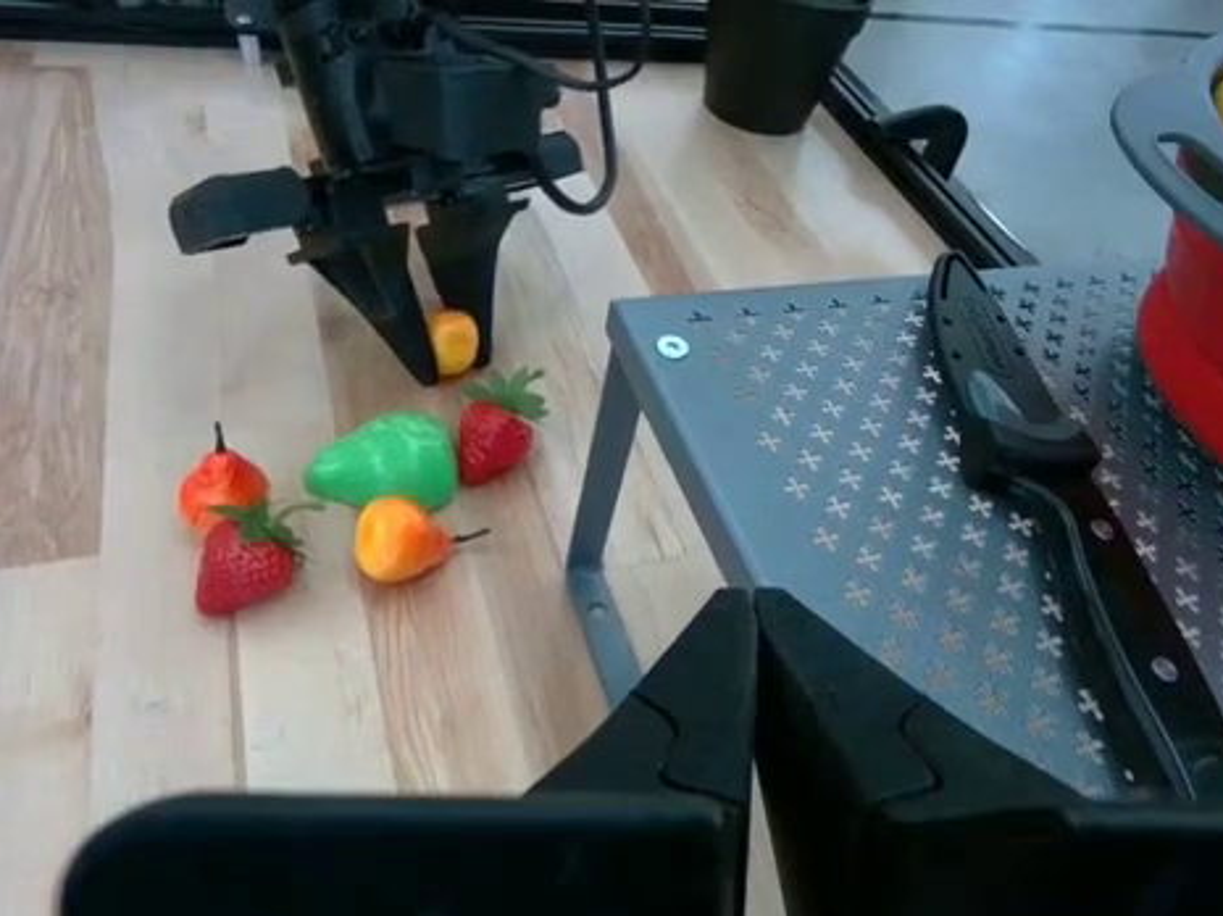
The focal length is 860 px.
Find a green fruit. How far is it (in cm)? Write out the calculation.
Position in the image: (387, 459)
Endpoints: (314, 461), (453, 461)
Span in the image = 453 - 314 = 139 px
True span ≈ 5.6 cm
Distance = focal length * true span / span in the image = 860 * 5.6 / 139 = 34.6 cm
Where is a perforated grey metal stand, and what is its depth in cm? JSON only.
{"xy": [779, 380], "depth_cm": 24.0}
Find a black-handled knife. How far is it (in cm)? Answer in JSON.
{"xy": [1029, 456], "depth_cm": 21.7}
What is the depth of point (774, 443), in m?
0.223
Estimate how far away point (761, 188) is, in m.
0.581
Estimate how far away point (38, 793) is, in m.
0.257
